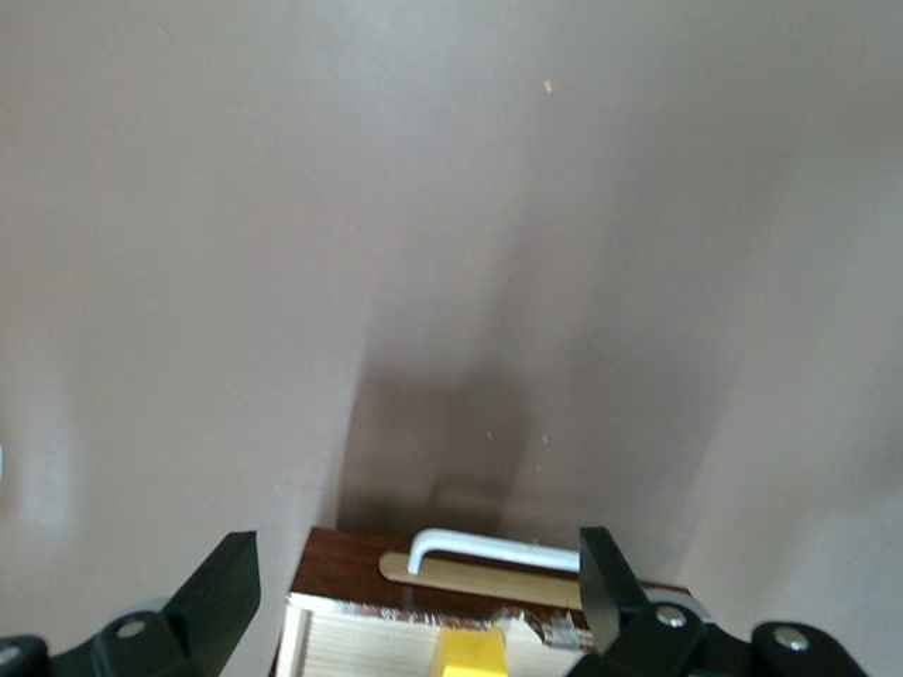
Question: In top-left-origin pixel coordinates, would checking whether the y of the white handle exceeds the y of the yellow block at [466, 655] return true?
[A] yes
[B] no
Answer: B

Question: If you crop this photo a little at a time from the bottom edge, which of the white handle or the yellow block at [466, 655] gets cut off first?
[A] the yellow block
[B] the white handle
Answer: A

